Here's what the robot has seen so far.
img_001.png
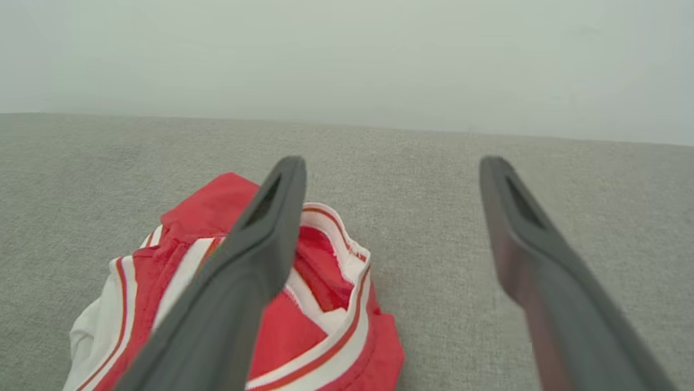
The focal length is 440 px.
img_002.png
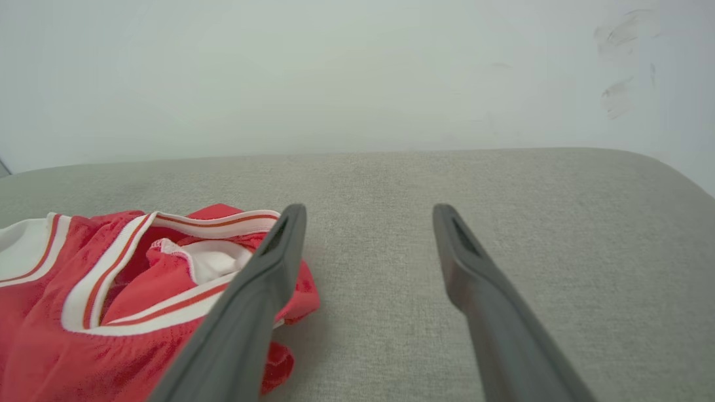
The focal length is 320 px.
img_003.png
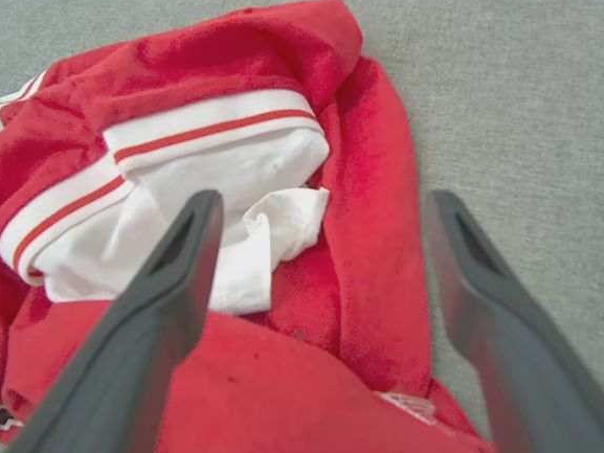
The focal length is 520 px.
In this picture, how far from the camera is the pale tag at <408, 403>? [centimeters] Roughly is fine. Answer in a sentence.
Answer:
From where the picture was taken, the pale tag at <408, 403> is about 17 cm away.
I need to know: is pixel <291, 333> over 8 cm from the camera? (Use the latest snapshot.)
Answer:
yes
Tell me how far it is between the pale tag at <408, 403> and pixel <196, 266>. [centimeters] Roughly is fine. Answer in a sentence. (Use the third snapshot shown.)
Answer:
The direct distance between the pale tag at <408, 403> and pixel <196, 266> works out to 11 cm.
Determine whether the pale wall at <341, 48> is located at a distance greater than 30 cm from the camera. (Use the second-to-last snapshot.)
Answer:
yes
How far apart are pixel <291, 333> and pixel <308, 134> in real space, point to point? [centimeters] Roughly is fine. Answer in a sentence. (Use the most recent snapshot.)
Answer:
A straight line from pixel <291, 333> to pixel <308, 134> would be 8 cm long.
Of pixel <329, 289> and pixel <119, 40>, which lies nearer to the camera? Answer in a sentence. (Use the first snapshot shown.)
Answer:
Between pixel <119, 40> and pixel <329, 289>, the nearer to the camera turns out to be pixel <329, 289>.
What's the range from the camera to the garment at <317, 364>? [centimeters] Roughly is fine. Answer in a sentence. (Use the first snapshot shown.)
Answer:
The distance between the lens and the garment at <317, 364> is 20 cm.
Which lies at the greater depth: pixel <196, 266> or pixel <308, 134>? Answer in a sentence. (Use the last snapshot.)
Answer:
Between pixel <196, 266> and pixel <308, 134>, the object deeper in the scene is pixel <308, 134>.
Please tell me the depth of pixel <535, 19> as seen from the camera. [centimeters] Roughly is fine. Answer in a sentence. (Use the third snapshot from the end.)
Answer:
The photo places pixel <535, 19> at a depth of 54 cm.
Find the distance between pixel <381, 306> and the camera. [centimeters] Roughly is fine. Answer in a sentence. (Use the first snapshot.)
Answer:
The camera sees pixel <381, 306> at a depth of 29 cm.
